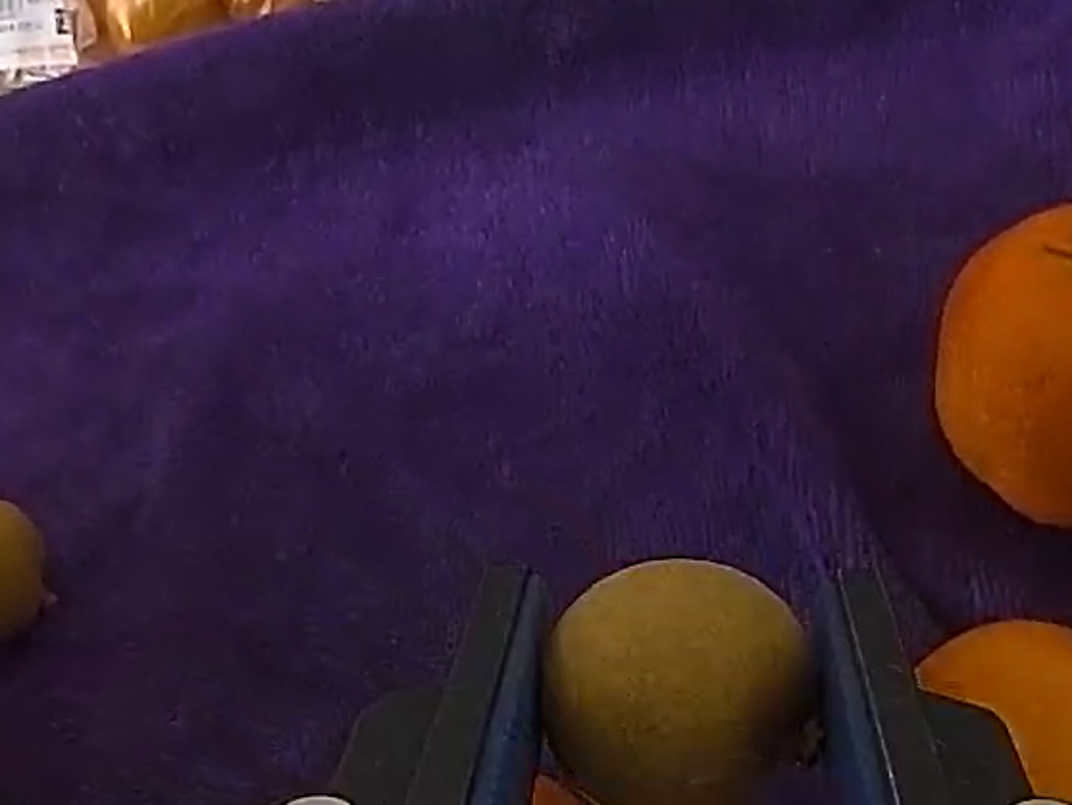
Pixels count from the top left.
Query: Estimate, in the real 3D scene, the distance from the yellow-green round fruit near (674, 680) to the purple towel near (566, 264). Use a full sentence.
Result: The Euclidean distance from the yellow-green round fruit near (674, 680) to the purple towel near (566, 264) measures 113 millimetres.
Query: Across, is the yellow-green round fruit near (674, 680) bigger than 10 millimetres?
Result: Yes.
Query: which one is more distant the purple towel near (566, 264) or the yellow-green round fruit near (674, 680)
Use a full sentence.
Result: Comparing the purple towel near (566, 264) with the yellow-green round fruit near (674, 680), the object at greater depth is the purple towel.
